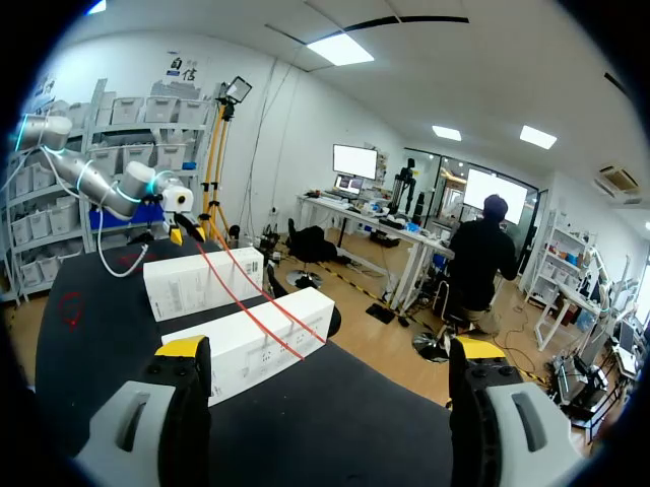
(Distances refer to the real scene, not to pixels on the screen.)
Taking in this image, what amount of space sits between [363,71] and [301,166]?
1755 millimetres

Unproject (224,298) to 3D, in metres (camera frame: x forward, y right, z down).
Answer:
(0.432, -0.237, 0.114)

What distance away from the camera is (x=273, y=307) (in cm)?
31.5

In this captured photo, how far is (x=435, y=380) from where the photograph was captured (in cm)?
113.8

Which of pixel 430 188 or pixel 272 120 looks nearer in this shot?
pixel 272 120

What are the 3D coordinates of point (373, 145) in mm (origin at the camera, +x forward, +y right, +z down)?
(4295, 947, -2275)

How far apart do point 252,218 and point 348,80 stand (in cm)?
259.6

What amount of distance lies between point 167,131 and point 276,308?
1.869 metres

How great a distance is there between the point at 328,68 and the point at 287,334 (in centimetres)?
332.6

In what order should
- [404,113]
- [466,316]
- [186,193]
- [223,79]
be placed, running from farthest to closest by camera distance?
[404,113] → [223,79] → [466,316] → [186,193]

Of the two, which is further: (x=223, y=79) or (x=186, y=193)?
(x=223, y=79)

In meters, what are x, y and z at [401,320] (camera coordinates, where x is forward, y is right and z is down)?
(1.759, 0.634, 0.639)

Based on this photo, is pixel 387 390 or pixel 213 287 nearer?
pixel 387 390

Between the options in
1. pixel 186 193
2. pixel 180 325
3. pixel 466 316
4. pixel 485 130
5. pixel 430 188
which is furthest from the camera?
pixel 430 188

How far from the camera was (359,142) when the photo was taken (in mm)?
3911

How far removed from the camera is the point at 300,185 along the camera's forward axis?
320.7cm

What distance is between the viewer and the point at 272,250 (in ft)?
8.631

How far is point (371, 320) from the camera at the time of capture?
1.746 metres

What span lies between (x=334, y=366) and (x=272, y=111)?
116.35 inches

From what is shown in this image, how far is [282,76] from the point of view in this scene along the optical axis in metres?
2.189

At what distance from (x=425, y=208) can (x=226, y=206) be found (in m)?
4.925

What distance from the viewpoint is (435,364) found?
128.8 centimetres

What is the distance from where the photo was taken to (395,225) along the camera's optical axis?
5.796ft
